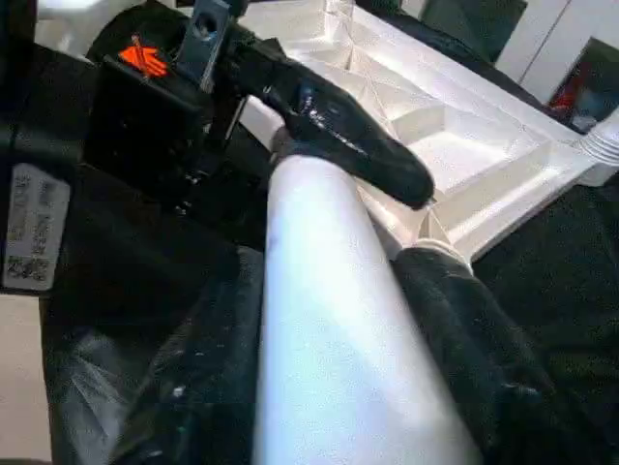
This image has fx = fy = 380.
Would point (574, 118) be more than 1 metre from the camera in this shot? Nope.
